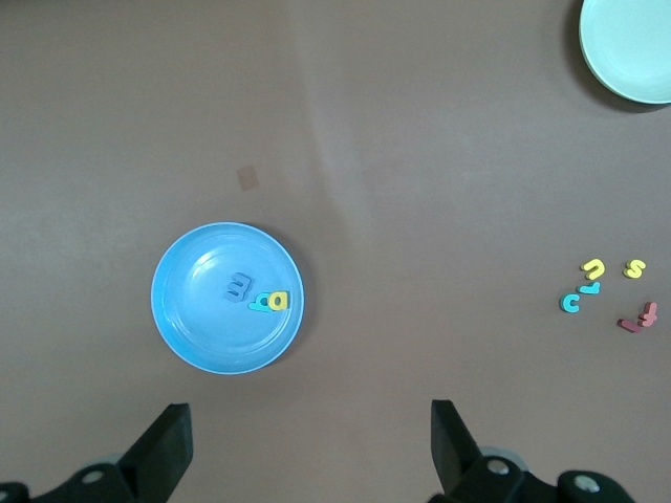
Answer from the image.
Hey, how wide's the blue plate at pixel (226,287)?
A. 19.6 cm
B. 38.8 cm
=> A
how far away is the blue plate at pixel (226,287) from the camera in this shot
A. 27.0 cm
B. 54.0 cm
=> B
